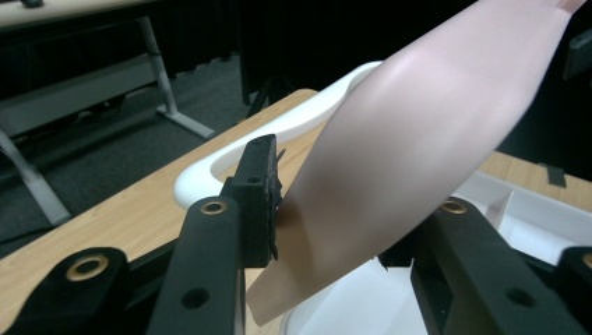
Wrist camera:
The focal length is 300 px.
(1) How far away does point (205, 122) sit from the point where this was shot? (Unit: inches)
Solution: 70
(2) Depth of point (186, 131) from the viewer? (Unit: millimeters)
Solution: 1714
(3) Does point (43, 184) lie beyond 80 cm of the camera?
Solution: Yes.
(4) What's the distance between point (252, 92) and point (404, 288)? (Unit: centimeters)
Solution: 147
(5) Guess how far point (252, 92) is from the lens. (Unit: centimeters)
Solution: 157
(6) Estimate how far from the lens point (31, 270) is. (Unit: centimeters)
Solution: 34
